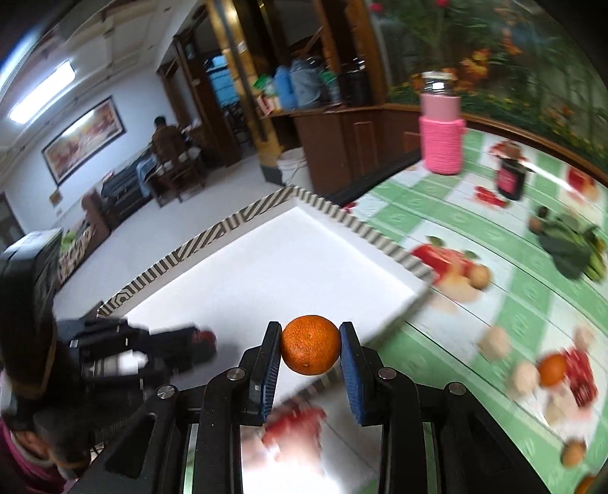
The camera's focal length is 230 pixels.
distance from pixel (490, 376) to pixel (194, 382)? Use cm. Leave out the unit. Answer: 25.1
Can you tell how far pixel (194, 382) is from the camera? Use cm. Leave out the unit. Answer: 17.7
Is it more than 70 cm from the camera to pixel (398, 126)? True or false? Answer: True
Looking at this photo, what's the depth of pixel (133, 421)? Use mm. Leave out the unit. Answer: 47
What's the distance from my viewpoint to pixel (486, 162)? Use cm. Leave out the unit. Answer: 34.1
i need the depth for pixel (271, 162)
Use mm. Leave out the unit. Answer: 2060
